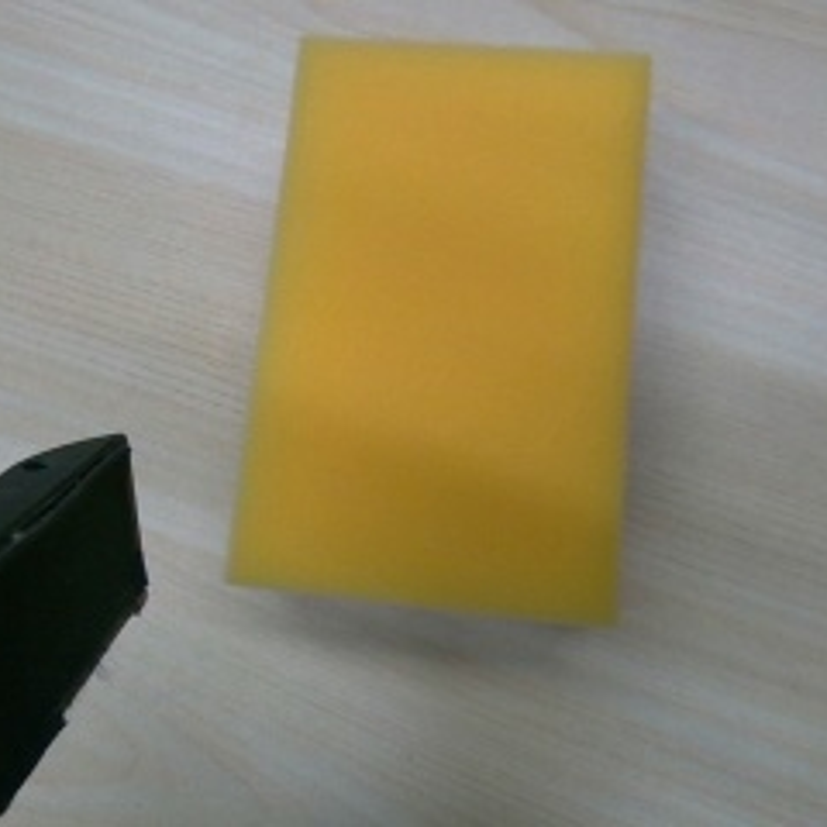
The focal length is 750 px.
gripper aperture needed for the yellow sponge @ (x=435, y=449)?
6.6 cm
